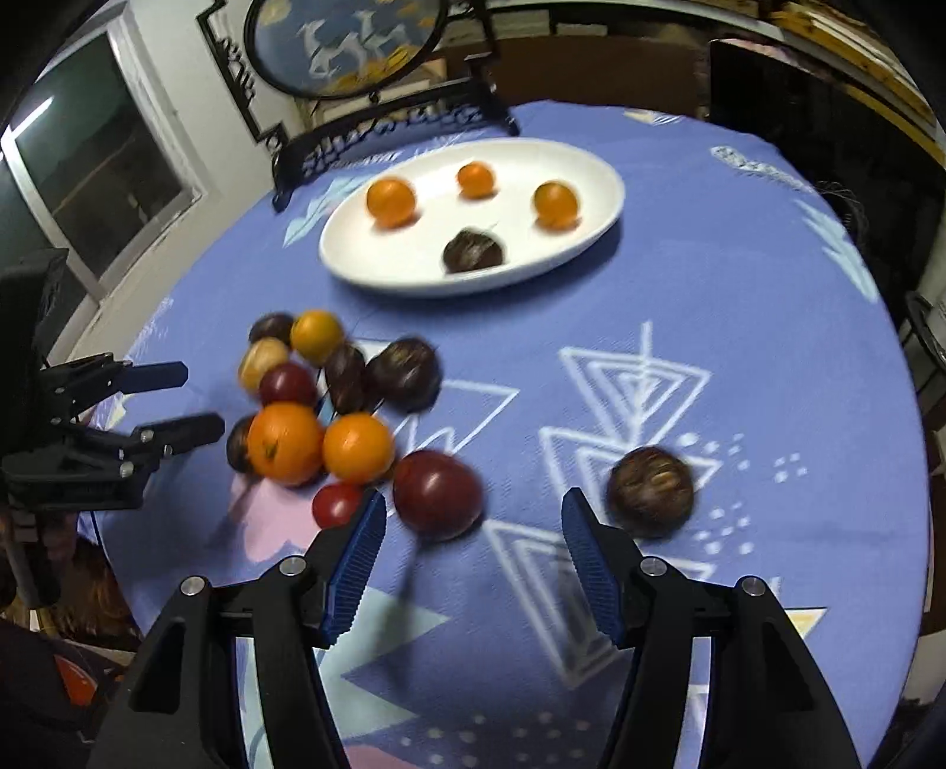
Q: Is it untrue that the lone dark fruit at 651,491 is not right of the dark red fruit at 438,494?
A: yes
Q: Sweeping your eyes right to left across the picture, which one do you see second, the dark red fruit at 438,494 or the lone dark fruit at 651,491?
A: the dark red fruit
